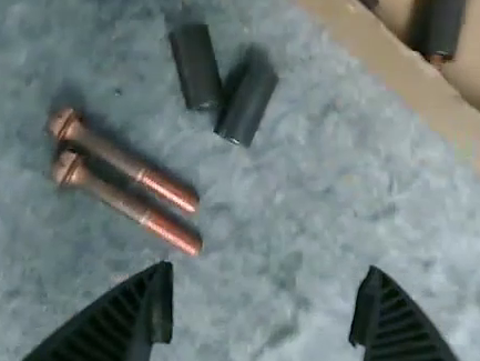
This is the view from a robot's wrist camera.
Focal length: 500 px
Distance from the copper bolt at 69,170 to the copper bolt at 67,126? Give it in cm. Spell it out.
Two centimetres.
